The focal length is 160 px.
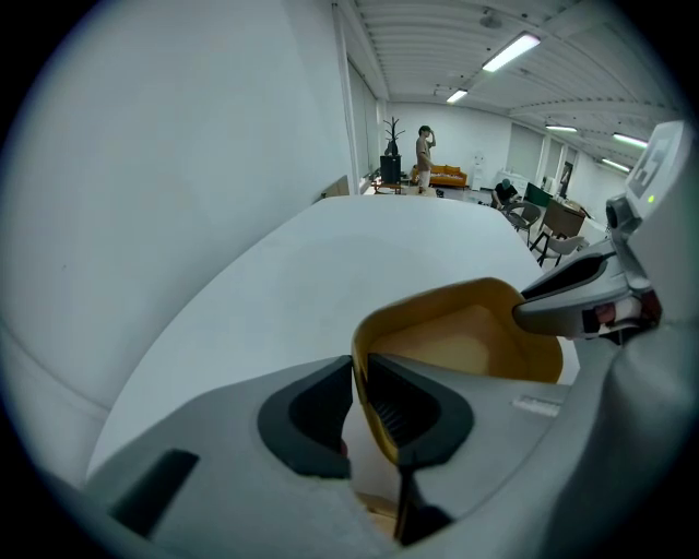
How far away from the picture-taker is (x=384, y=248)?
11.47 inches

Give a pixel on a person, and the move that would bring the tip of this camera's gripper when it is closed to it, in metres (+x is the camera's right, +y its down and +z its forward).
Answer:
(423, 158), offset (1.260, -2.240, 2.397)

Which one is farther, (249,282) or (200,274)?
(200,274)

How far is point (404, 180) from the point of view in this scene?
3732 millimetres

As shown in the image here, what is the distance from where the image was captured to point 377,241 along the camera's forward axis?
12.24 inches

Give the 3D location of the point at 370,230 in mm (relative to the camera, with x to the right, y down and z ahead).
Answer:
(36, -101, 346)

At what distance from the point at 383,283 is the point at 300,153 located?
739 millimetres

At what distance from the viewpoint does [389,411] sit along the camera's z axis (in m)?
0.078

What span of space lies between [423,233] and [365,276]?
17.6 cm

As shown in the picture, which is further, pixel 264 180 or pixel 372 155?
pixel 372 155

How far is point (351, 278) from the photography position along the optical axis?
0.241 m

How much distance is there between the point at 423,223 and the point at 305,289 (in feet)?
0.982

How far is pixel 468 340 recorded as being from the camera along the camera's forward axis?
0.140 meters

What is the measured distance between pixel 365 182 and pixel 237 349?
11.352 ft

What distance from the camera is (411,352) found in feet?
0.452

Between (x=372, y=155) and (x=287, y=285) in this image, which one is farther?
(x=372, y=155)

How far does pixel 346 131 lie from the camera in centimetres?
112.1

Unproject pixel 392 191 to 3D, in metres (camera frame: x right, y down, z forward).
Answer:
(0.450, -1.008, 1.771)
